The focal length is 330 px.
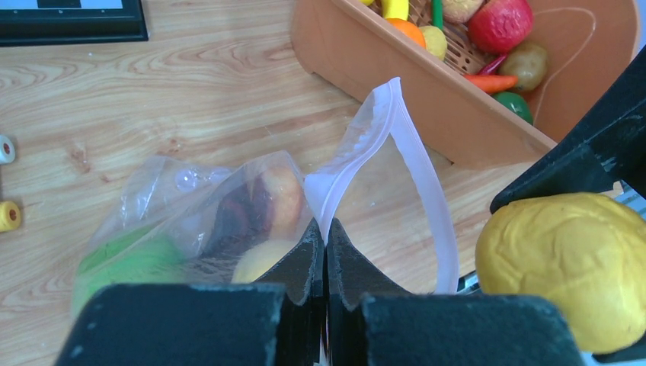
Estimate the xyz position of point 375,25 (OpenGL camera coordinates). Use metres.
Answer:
(0.039, 0.134, -0.274)

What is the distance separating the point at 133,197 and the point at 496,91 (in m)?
0.461

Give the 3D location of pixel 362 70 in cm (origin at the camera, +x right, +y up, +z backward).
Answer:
(3.5, 12.3, -34.8)

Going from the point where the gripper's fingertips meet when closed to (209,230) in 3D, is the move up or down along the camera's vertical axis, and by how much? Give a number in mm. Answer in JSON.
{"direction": "down", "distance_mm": 30}

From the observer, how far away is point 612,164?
0.150 m

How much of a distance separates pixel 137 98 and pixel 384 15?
314mm

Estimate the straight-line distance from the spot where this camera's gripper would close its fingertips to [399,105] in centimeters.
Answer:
8.2

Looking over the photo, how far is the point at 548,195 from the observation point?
152 millimetres

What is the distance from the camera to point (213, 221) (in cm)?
35.6

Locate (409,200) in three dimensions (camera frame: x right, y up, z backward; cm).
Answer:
(10.9, -1.9, -44.8)

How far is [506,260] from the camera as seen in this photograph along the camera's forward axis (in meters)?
0.123

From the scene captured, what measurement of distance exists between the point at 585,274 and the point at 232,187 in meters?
0.315

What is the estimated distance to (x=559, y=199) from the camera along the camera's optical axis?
0.123 metres

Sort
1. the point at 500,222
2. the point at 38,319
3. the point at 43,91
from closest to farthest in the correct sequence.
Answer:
1. the point at 500,222
2. the point at 38,319
3. the point at 43,91

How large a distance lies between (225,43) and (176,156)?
153 mm

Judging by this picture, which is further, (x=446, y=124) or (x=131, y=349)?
(x=446, y=124)

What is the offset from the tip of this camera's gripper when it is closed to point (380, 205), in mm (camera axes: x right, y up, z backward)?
(69, -8, -284)

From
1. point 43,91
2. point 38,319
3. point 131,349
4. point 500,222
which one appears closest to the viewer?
point 131,349

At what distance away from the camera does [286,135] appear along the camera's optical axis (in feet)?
1.339

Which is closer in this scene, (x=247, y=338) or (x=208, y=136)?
(x=247, y=338)

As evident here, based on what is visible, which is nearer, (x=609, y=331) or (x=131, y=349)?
(x=131, y=349)

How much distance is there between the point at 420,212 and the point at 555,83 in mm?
265

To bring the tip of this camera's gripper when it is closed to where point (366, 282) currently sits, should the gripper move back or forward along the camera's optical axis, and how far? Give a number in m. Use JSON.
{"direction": "back", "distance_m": 0.070}

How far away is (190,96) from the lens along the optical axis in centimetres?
38.0

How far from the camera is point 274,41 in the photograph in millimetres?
423

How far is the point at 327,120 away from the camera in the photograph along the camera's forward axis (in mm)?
429

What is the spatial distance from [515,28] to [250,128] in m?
0.373
